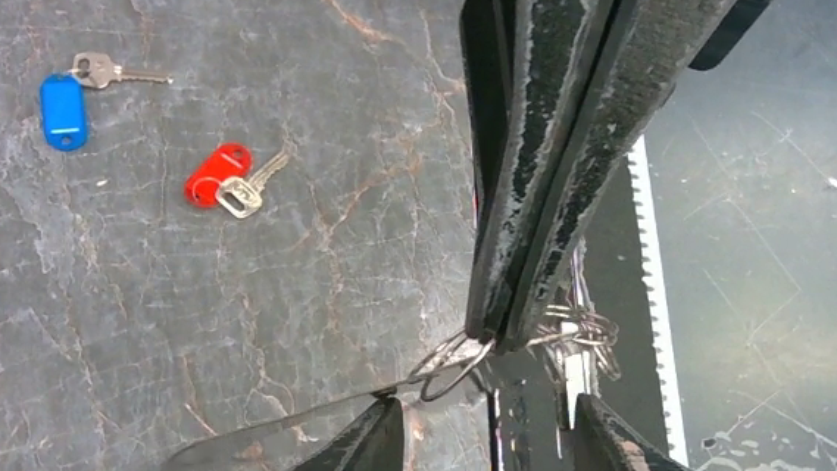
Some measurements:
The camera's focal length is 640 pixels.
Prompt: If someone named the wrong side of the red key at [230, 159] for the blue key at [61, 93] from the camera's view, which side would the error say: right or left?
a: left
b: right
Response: b

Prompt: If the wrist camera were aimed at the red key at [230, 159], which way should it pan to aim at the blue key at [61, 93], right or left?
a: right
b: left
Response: b

